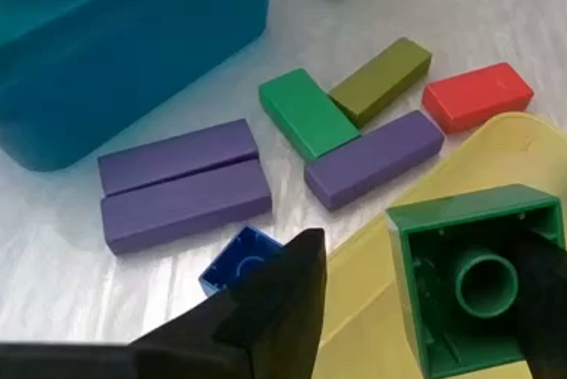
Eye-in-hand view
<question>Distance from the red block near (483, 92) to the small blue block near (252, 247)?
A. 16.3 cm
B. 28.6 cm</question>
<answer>A.</answer>
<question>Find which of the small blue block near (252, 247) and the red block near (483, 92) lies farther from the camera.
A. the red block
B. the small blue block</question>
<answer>A.</answer>
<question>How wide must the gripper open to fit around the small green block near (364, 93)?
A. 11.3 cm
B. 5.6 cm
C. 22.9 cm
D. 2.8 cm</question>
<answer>D.</answer>
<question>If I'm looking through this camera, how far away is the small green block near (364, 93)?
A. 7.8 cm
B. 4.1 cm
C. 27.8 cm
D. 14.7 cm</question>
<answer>C.</answer>
